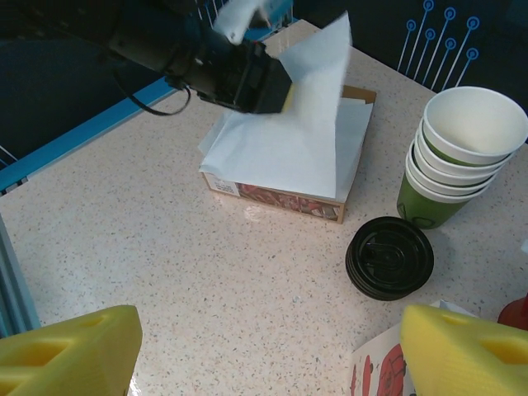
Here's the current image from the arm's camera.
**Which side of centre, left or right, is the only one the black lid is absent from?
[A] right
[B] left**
B

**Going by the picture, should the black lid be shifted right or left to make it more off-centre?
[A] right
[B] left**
A

